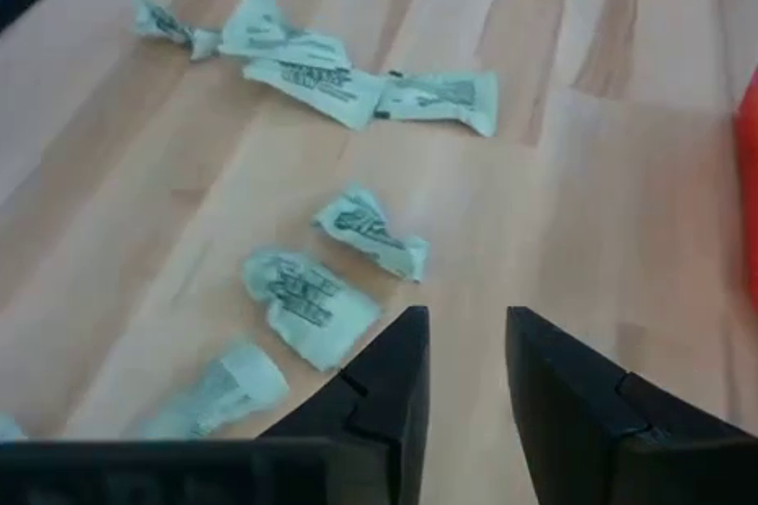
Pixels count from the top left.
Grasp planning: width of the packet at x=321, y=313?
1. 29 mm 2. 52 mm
1
